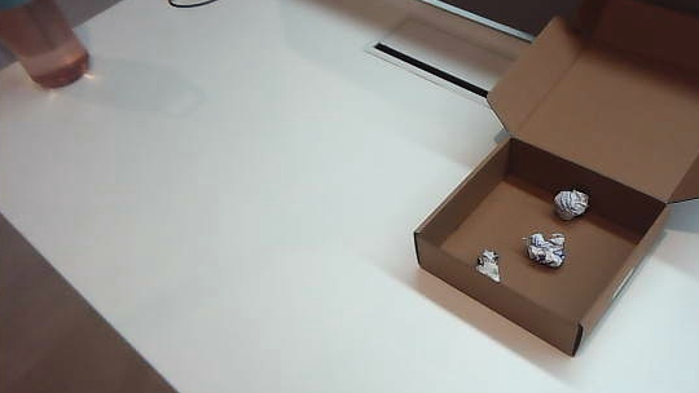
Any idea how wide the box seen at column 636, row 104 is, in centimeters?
24.5
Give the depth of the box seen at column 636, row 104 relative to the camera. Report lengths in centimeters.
70.2
